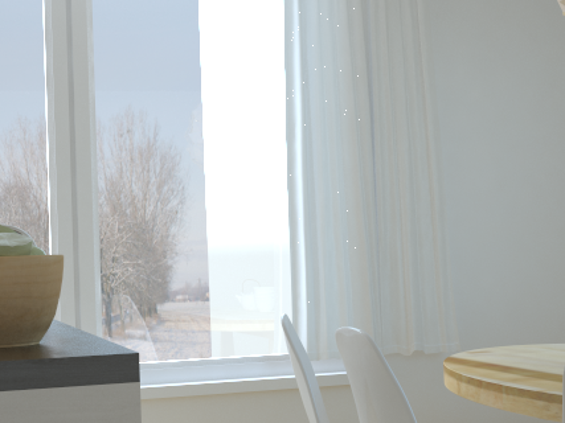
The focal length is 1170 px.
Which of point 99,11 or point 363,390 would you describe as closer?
point 363,390

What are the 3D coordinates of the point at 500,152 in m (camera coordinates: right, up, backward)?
(1.04, 0.28, -5.59)

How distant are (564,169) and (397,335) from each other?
47.2 inches

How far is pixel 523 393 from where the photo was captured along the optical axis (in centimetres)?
292

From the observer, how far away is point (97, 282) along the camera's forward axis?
16.7 feet

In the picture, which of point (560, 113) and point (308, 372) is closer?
point (308, 372)

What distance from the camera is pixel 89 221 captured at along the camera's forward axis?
5.07 metres

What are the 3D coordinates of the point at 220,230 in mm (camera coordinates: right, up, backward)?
(-280, -86, -5269)

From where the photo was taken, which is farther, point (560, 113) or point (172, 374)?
point (560, 113)

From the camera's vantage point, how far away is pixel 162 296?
518 cm

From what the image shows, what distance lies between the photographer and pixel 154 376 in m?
5.12

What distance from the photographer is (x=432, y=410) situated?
17.8 ft

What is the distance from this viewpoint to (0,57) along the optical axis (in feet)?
16.5

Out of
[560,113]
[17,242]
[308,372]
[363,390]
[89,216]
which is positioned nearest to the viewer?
[17,242]

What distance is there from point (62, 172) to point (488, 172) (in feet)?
6.54

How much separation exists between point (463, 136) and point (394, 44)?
1.83 feet

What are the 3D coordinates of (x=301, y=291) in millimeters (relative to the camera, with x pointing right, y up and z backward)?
(82, -354, -5198)

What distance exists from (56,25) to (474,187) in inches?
81.3

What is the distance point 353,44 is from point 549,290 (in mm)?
1511

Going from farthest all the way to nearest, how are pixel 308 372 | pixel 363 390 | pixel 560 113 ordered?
pixel 560 113, pixel 308 372, pixel 363 390

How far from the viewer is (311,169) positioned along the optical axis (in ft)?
17.3

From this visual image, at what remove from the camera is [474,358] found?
148 inches

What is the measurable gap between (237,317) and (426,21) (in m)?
1.62
